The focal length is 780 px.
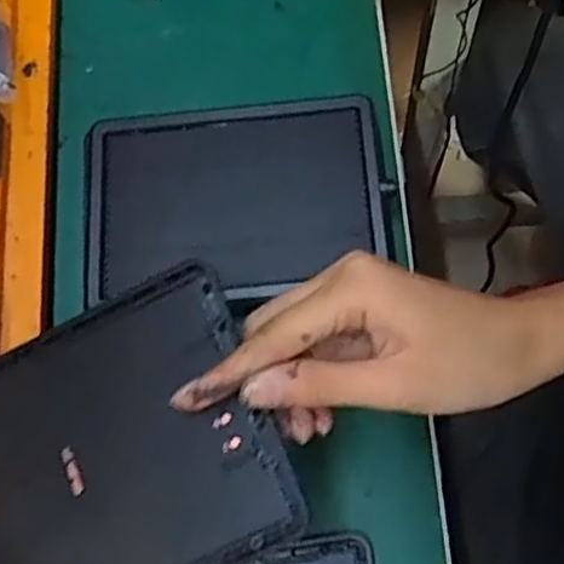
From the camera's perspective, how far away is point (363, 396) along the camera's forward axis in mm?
304

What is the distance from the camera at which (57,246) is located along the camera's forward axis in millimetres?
437

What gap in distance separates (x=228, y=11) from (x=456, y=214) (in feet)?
2.277

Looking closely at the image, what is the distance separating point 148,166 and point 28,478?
0.587 feet

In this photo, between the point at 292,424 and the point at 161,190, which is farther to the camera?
the point at 161,190

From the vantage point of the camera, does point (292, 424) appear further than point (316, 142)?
No

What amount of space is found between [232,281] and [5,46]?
19.1cm

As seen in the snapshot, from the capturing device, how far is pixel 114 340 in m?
0.338

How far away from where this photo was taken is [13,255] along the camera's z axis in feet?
1.401

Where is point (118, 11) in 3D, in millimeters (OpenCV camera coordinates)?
(-103, -171, 487)

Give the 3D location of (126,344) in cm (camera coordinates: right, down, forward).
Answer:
(-6.5, 2.5, 33.8)

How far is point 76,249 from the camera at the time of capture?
1.424 feet

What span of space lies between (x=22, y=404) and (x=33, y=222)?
0.415 feet

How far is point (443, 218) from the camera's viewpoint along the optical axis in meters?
1.125

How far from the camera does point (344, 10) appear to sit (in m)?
0.488

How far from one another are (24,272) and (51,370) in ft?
0.328

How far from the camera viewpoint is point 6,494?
1.122 ft

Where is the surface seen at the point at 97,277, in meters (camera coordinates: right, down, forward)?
(-0.099, -0.004, 0.427)

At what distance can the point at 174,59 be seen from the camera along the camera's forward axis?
18.90 inches

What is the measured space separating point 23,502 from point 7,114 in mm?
219
